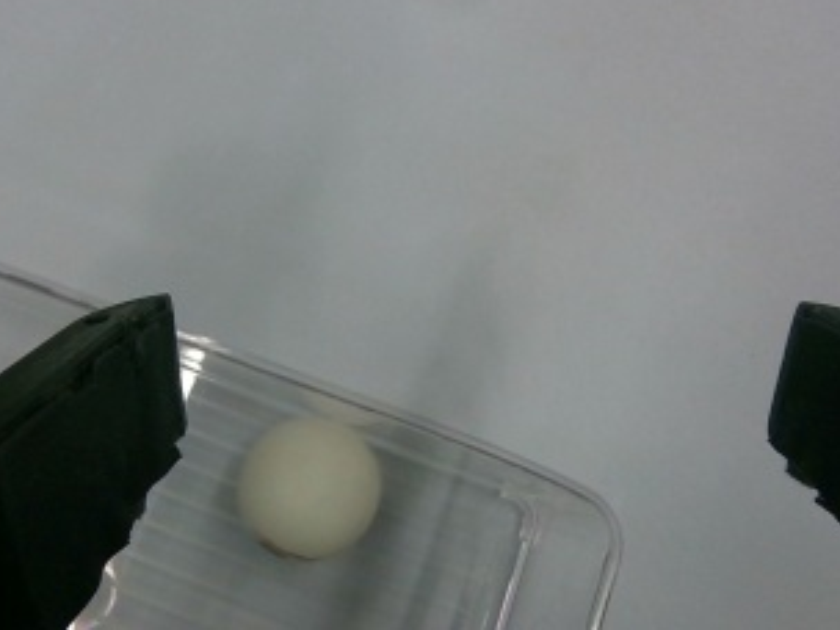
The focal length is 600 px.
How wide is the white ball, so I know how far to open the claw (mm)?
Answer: 39
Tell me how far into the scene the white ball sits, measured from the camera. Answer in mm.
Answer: 166
